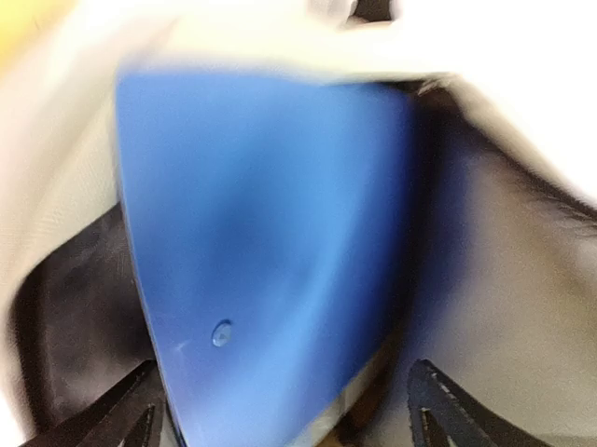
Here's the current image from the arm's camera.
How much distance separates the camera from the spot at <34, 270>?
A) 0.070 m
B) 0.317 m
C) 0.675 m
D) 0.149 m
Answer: A) 0.070 m
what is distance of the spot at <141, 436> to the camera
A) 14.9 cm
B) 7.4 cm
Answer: B) 7.4 cm
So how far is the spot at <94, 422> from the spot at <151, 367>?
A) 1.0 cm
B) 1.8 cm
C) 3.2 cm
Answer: C) 3.2 cm
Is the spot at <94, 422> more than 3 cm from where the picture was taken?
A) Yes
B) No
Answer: A) Yes
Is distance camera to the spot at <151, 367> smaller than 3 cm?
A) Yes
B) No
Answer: B) No
